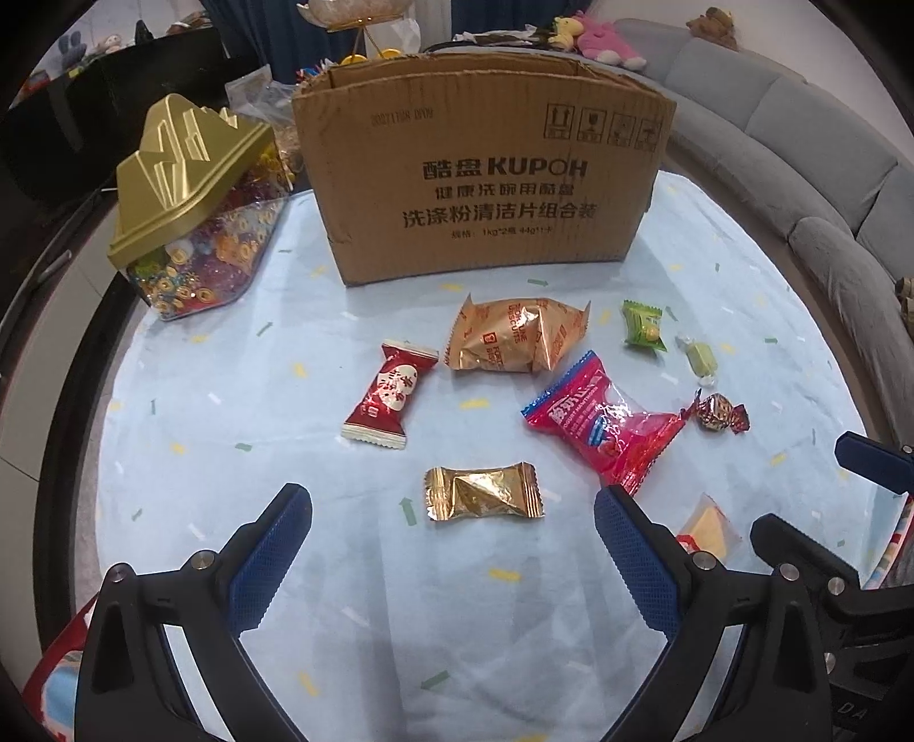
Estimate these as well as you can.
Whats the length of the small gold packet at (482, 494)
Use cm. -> about 5.7 cm
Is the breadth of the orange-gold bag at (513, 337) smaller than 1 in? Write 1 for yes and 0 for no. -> 0
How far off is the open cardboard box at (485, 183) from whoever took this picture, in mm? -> about 187 mm
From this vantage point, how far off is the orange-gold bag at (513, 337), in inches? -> about 7.2 in
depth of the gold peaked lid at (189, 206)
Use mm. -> about 171 mm
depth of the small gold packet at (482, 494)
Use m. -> about 0.163 m
